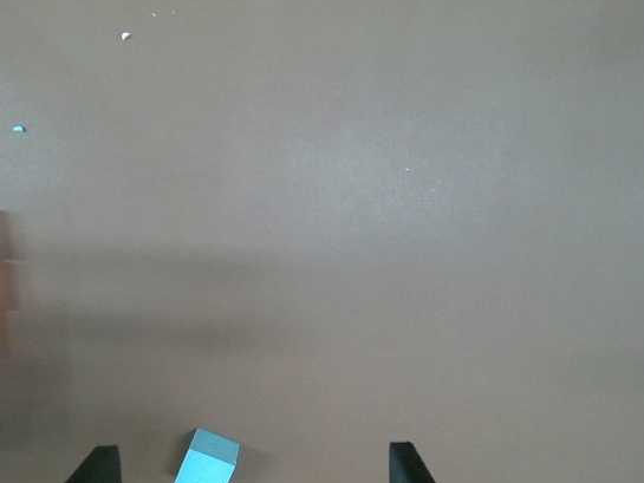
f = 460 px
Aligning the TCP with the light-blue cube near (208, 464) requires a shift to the left.
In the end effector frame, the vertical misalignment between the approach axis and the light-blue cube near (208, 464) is 20.9 cm down.
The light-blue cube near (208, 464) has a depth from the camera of 56.1 cm.
